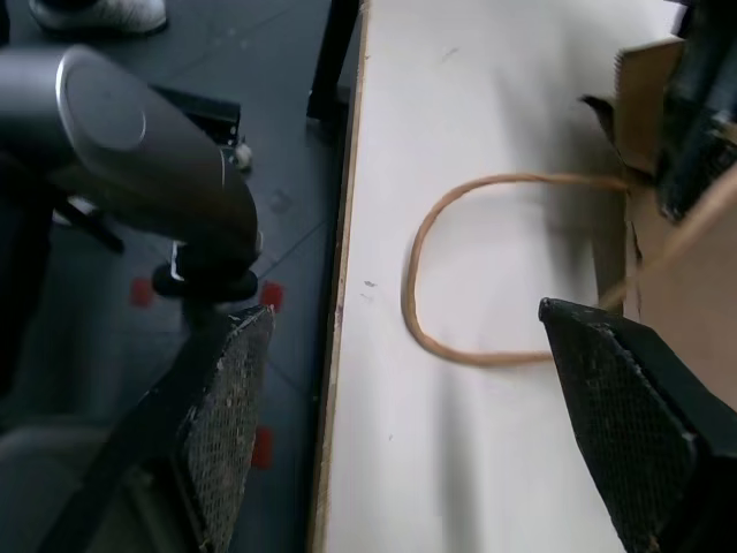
Tell me the distance from the viewpoint to the surface at (175, 52). In centimetres, please. Use a full sentence. The distance from the camera to the surface at (175, 52) is 99.5 cm.
Quick one: depth of the surface at (636, 513)? In centimetres, please. Use a full sentence. The photo places the surface at (636, 513) at a depth of 6.9 cm.
How far from the camera would you say the surface at (469, 416) is? In centimetres, please. Use a full sentence. In camera coordinates, the surface at (469, 416) has a depth of 16.6 cm.
Distance between the surface at (386, 387) and the surface at (469, 416) please
In centimetres, please. Use a full sentence. The vector from the surface at (386, 387) to the surface at (469, 416) has a length of 3.3 cm.
Need depth of the surface at (405, 167) from the camera. In centimetres, please. Use a full sentence. The surface at (405, 167) appears at a camera distance of 19.3 cm.
Work out how far the surface at (104, 325) is from the camera's viewpoint. In centimetres, please. Use a full sentence. From the viewpoint of this photo, the surface at (104, 325) is 80.5 cm away.
Estimate the distance from the camera to the surface at (386, 387). In centimetres, please. Use a full sentence. The estimated depth of the surface at (386, 387) from the camera is 16.1 cm.
How far is the surface at (405, 167) located from the surface at (175, 52)? In centimetres, please. Use a full sentence. The real-world distance between the surface at (405, 167) and the surface at (175, 52) is approximately 101.6 cm.
